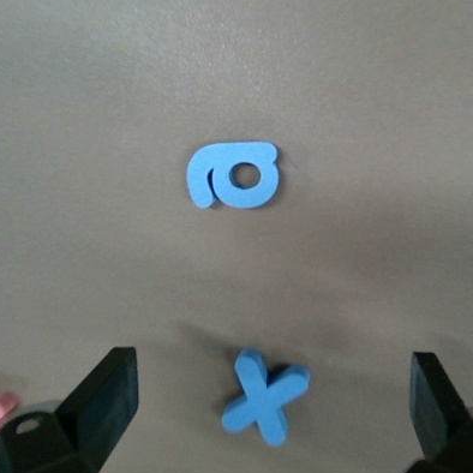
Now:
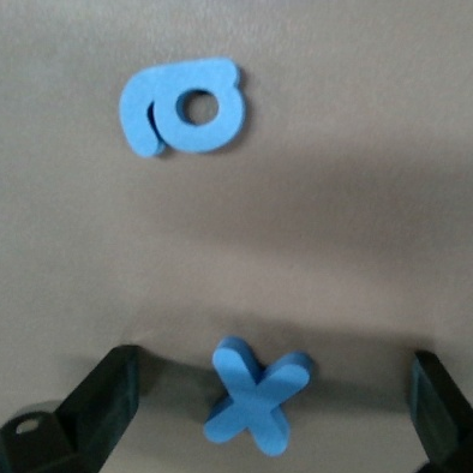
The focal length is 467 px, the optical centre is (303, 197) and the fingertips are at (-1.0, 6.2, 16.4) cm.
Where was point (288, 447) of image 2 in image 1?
[287, 439]
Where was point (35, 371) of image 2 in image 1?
[92, 363]
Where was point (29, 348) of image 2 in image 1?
[90, 344]
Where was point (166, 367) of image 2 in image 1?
[195, 369]
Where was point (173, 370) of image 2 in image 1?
[201, 371]
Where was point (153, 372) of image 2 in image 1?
[184, 372]
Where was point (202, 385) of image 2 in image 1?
[224, 384]
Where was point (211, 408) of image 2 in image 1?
[229, 404]
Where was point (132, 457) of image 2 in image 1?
[158, 439]
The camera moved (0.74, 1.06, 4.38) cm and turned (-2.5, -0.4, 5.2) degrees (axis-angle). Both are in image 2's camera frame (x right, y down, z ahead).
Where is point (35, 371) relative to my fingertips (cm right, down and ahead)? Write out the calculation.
Match in image 1: (92, 363)
Lens distortion: small
With the camera's turn undone = (92, 363) rotated by (2.5, 0.4, -5.2) degrees = (114, 358)
Disparity in x = 114 − 35 = 79 px
Pixels from centre = 114 − 303 = -189 px
Depth = (focal length × move right − pixels from centre × move ahead) ÷ disparity = (467 × 0.74 − (-189) × 4.38) ÷ 79 = (345.58 − (-827.82)) ÷ 79 = 1173.4 ÷ 79 = 14.9 cm
Right of the camera = (x − centre x) × depth ÷ focal length = (35 − 303) × 14.9 ÷ 467 = -8.6 cm
Down from the camera = (y − centre y) × depth ÷ focal length = (371 − 197) × 14.9 ÷ 467 = 5.6 cm
Offset = (right, down, depth) − fingertips = (-8.6, 5.6, 14.9) − (-1.0, 6.2, 16.4) = (-7.6, -0.6, -1.5) cm
Would closing now pinch that exact spot? no
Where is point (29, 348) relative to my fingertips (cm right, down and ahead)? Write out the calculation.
Match in image 1: (90, 344)
Lens distortion: small
With the camera's turn undone = (90, 344) rotated by (2.5, 0.4, -5.2) degrees = (110, 340)
Disparity in x = 110 − 29 = 81 px
Pixels from centre = 110 − 303 = -193 px
Depth = (focal length × move right − pixels from centre × move ahead) ÷ disparity = (467 × 0.74 − (-193) × 4.38) ÷ 81 = (345.58 − (-845.34)) ÷ 81 = 1190.92 ÷ 81 = 14.7 cm
Right of the camera = (x − centre x) × depth ÷ focal length = (29 − 303) × 14.7 ÷ 467 = -8.6 cm
Down from the camera = (y − centre y) × depth ÷ focal length = (348 − 197) × 14.7 ÷ 467 = 4.8 cm
Offset = (right, down, depth) − fingertips = (-8.6, 4.8, 14.7) − (-1.0, 6.2, 16.4) = (-7.6, -1.4, -1.7) cm
Would closing now pinch that exact spot? no
